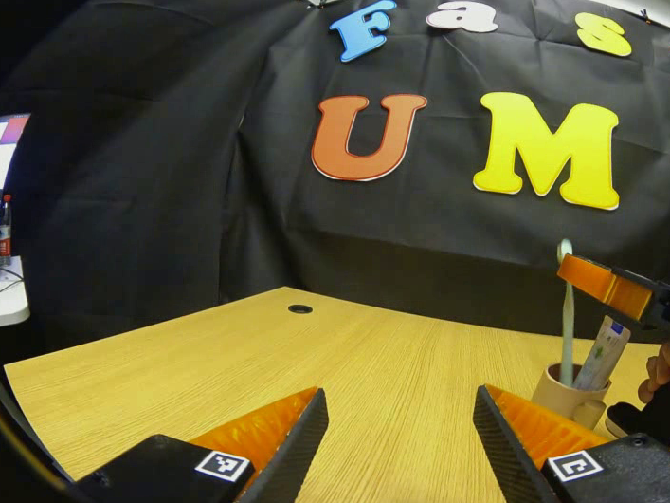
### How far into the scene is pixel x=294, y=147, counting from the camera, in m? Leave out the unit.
0.79

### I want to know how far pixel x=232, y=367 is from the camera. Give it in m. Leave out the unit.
0.36

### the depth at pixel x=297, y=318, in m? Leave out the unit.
0.57

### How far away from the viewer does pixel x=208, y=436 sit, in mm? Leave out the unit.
91

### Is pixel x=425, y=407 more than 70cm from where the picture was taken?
no

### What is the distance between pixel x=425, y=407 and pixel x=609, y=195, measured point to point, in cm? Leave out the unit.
65

